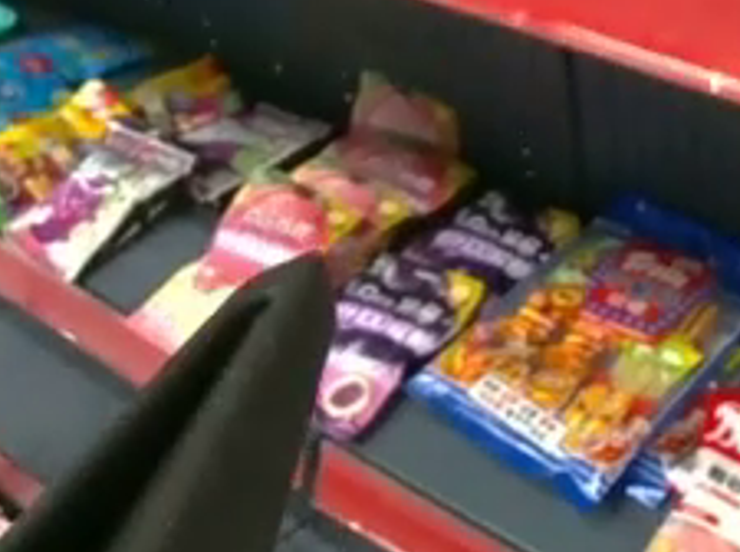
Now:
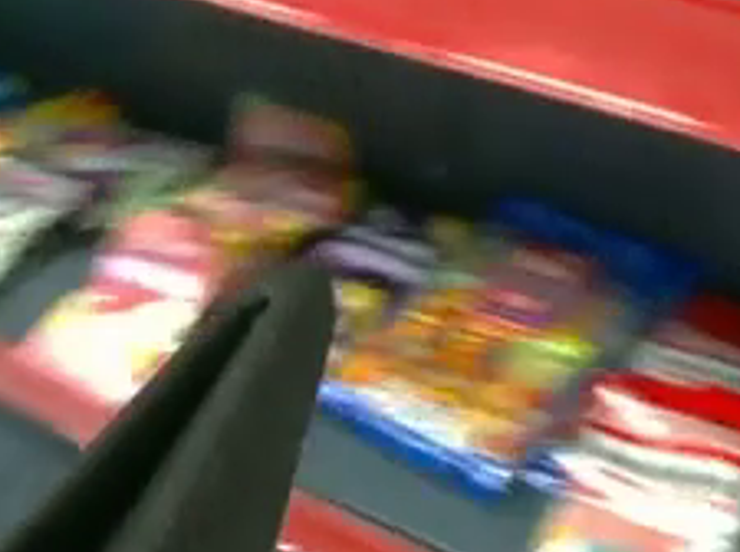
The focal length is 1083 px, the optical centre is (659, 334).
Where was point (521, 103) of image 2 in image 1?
[644, 98]
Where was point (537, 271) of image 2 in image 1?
[649, 272]
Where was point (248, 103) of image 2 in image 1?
[366, 80]
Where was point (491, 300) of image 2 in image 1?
[600, 300]
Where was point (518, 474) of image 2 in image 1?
[623, 487]
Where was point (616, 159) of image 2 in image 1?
[739, 161]
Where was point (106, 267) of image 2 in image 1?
[212, 240]
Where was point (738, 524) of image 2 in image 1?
out of view
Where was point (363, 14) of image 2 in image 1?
out of view
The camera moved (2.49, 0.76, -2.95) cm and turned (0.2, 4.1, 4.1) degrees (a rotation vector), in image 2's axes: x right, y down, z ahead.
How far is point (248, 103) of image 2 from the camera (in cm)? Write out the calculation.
Match in image 1: (366, 80)
Lens distortion: small
With the camera's turn undone = (366, 80) rotated by (-0.2, -4.1, -4.1) degrees = (264, 103)
Disparity in x = 264 - 248 = 16 px
Pixels from centre = 264 - 659 = -395 px
Depth = (focal length * move right - pixels from centre * move ahead) / disparity = (1083 * 2.49 - (-395) * (-2.95)) / 16 = (2696.67 - 1165.25) / 16 = 1531.42 / 16 = 95.7 cm
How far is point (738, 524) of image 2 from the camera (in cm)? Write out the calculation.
Match in image 1: out of view, so can't triangulate
Depth ≈ 63.8 cm
